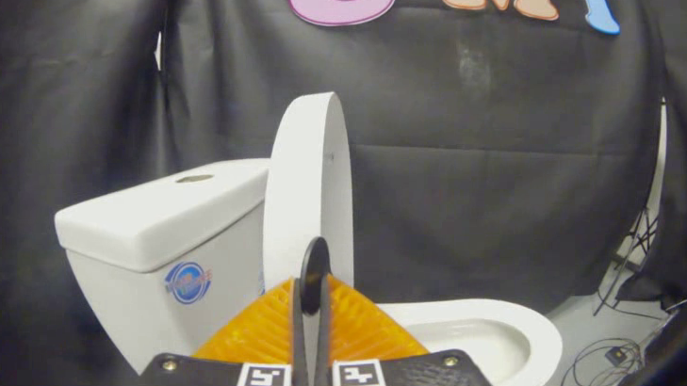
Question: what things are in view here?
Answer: there's a white toilet with its seat up, an orange and black gripper, a black curtain, some colorful cutouts and a few cables.

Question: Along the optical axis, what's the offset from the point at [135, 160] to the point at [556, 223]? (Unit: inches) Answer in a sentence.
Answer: Along the optical axis, the point at [556, 223] is offset behind the point at [135, 160] by 8.0 inches.

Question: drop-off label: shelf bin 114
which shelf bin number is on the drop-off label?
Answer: the label says shelf bin 114.

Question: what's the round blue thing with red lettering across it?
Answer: a sticker or logo

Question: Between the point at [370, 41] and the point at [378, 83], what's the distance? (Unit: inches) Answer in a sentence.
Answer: The actual distance between the point at [370, 41] and the point at [378, 83] is close to 4.7 inches.

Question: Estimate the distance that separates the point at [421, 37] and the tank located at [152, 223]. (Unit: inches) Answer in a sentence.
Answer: Going straight from the point at [421, 37] to the tank located at [152, 223] covers 28.0 inches.

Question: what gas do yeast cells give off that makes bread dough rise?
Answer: carbon dioxide

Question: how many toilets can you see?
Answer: just one

